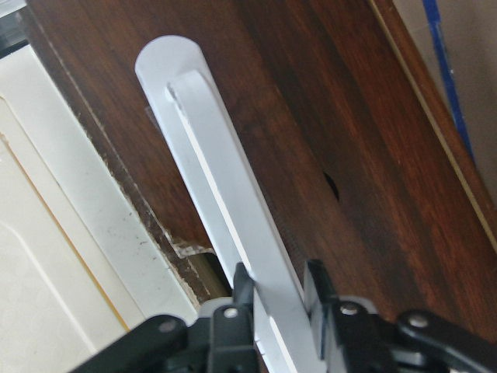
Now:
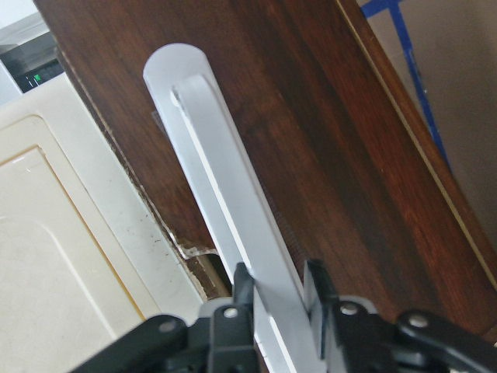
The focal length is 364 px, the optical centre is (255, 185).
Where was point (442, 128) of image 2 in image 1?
[468, 114]
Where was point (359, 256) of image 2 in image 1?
[371, 258]
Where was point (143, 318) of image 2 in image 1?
[127, 329]
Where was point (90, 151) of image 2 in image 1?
[62, 138]
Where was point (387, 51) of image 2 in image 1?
[408, 24]
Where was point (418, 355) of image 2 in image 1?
on the gripper
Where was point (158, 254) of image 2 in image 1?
[144, 258]
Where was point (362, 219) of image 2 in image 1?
[375, 217]
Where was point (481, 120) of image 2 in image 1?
out of view
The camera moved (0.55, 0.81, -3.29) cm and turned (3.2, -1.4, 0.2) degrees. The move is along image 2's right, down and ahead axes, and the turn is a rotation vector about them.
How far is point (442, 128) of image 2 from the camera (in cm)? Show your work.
In image 1: (468, 114)
Lens distortion: small
Corrected for the turn = (468, 114) rotated by (-3.2, 1.4, -0.2) degrees = (478, 133)
Disparity in x = 478 − 442 = 36 px
Pixels from centre = 478 − 255 = 223 px
Depth = (focal length × move right − pixels from centre × move ahead) ÷ disparity = (364 × 0.55 − 223 × (-3.29)) ÷ 36 = (200.2 − (-733.67)) ÷ 36 = 933.87 ÷ 36 = 25.9 cm
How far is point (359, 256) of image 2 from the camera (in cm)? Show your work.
In image 1: (371, 258)
Lens distortion: small
Corrected for the turn = (371, 258) rotated by (-3.2, 1.4, -0.2) degrees = (383, 280)
Disparity in x = 383 − 359 = 24 px
Pixels from centre = 383 − 255 = 128 px
Depth = (focal length × move right − pixels from centre × move ahead) ÷ disparity = (364 × 0.55 − 128 × (-3.29)) ÷ 24 = (200.2 − (-421.12)) ÷ 24 = 621.32 ÷ 24 = 25.9 cm
